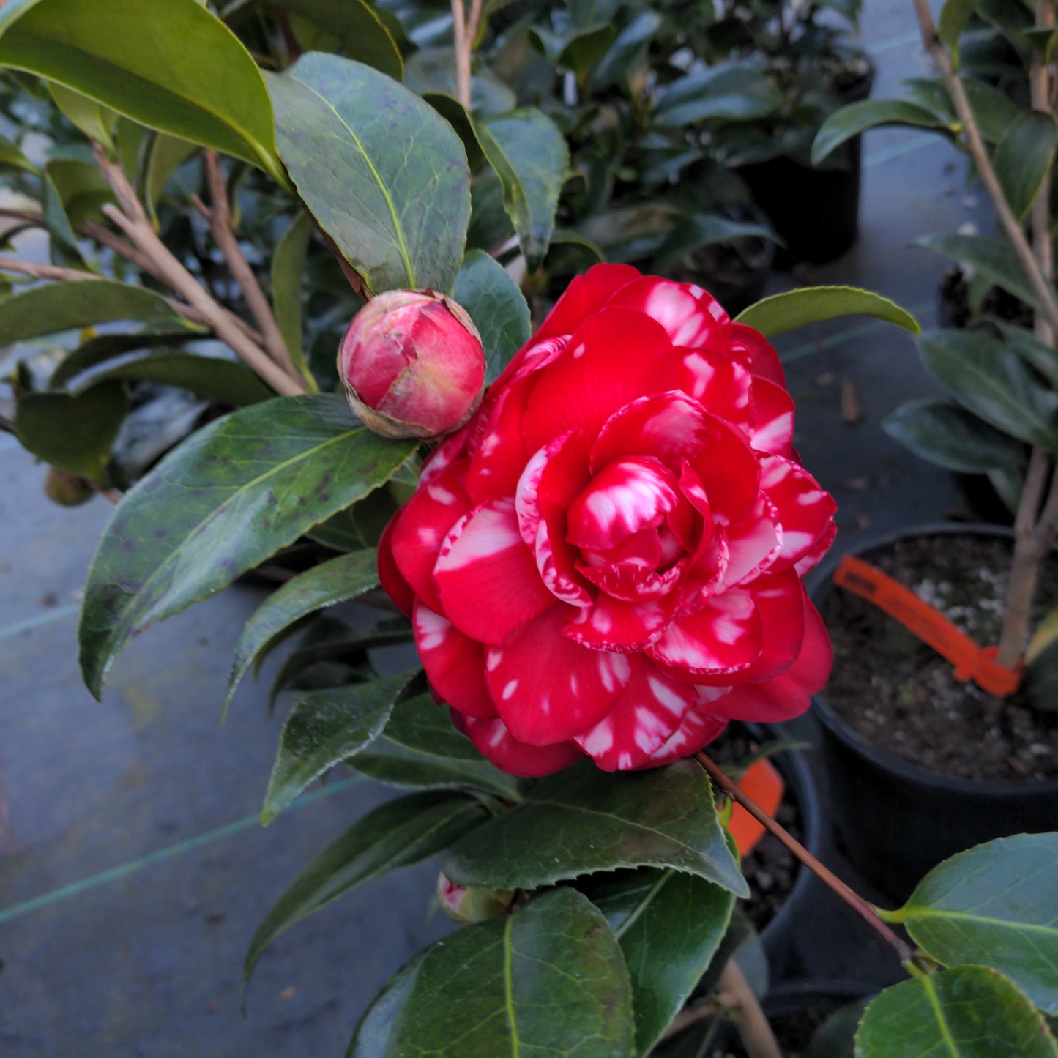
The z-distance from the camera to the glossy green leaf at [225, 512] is 29 centimeters.
